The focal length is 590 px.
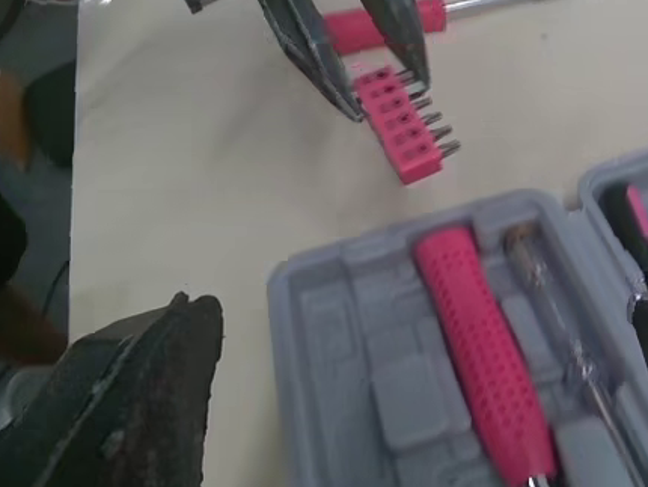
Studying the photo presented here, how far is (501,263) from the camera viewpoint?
21.9cm

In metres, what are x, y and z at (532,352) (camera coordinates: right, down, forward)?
(0.070, 0.037, 0.190)

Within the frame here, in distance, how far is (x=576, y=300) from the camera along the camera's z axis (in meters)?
0.195

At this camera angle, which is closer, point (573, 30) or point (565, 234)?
point (565, 234)

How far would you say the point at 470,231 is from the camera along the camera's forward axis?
0.227 meters

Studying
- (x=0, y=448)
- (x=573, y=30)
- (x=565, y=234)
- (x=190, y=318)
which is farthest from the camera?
(x=573, y=30)

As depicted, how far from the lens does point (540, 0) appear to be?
0.347m

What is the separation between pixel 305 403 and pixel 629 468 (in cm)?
10.2

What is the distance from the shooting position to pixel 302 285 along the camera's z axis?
0.234m

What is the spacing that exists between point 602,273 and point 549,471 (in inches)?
2.92

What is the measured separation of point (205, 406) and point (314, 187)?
8.06 inches

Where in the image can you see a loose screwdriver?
(357, 30)

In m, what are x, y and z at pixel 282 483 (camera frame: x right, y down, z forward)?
(-0.014, 0.081, 0.197)

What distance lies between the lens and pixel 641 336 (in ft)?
0.303

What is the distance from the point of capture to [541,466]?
0.162 meters

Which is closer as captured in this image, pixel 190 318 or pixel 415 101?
pixel 190 318

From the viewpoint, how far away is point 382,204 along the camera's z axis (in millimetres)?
270

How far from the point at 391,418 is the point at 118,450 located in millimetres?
134
